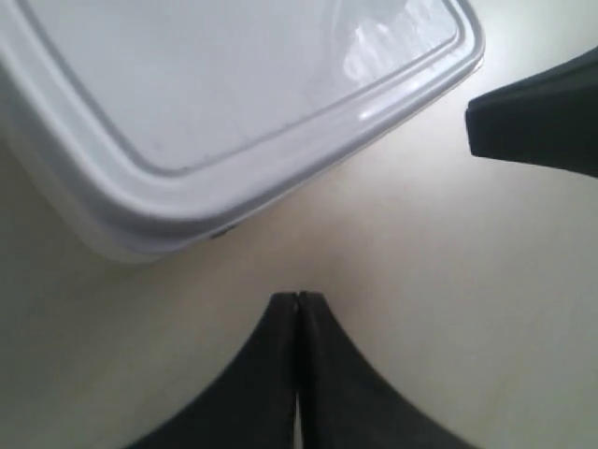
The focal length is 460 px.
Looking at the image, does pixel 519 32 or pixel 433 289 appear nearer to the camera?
pixel 433 289

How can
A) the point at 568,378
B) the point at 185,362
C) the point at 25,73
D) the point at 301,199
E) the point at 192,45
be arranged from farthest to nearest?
the point at 568,378 > the point at 301,199 > the point at 185,362 > the point at 192,45 > the point at 25,73

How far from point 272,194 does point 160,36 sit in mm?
49

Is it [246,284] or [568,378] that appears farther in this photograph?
[568,378]

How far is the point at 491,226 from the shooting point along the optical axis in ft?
0.828

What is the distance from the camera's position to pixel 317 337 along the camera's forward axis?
0.092m

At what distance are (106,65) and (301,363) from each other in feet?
0.264

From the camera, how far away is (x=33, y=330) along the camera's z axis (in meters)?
0.141

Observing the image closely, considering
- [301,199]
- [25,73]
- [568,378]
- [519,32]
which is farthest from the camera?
[519,32]

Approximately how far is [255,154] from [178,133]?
0.065 ft

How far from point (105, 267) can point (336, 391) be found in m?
0.110

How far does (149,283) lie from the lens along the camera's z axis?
0.528 ft

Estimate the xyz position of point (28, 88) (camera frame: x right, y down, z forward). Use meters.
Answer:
(-0.056, -0.024, 0.097)

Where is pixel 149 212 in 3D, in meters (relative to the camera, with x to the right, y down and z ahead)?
(-0.032, 0.002, 0.100)

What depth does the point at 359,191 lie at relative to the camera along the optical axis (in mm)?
218

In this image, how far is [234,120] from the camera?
119mm

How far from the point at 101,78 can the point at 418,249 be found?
164mm

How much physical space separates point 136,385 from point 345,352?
0.092 metres

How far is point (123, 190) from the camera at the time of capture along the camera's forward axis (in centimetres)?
9.9

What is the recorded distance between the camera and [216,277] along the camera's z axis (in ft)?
0.566

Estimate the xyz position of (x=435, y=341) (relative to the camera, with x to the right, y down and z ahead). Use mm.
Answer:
(63, 62, 209)

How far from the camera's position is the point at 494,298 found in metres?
0.235

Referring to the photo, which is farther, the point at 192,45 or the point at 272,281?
the point at 272,281
